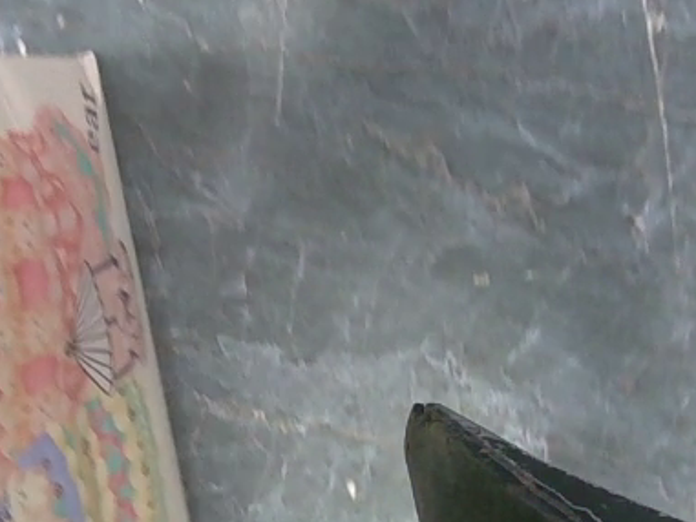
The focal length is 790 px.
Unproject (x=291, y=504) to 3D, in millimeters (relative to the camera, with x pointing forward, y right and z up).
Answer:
(245, -18, -77)

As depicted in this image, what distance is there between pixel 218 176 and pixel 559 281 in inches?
3.71

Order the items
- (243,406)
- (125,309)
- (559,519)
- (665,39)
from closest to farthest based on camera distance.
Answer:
(559,519) < (665,39) < (125,309) < (243,406)

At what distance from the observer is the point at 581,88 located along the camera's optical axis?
200mm

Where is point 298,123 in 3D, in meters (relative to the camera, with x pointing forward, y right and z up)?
(0.216, -0.014, 0.036)

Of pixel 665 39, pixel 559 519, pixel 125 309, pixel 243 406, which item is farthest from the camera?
pixel 243 406

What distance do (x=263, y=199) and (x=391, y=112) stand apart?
42 mm

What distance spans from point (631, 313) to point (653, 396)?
0.023m

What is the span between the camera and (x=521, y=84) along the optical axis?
20.3cm

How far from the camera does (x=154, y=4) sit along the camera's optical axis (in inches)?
8.50

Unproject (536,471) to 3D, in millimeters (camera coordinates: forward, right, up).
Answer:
(111, 25, -29)

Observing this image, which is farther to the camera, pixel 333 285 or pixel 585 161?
pixel 333 285

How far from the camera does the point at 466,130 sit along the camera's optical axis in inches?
8.18

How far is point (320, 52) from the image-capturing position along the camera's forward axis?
0.210 meters

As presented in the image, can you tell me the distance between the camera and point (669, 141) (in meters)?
0.200

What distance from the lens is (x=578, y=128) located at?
0.203 meters

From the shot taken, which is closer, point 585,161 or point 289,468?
point 585,161

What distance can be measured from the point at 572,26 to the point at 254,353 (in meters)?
0.118

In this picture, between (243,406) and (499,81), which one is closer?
(499,81)

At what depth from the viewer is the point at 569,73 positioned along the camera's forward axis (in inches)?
7.89

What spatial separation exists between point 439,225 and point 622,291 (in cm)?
4.6

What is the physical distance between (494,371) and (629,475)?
4.3 centimetres

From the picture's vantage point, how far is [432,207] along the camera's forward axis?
214 millimetres
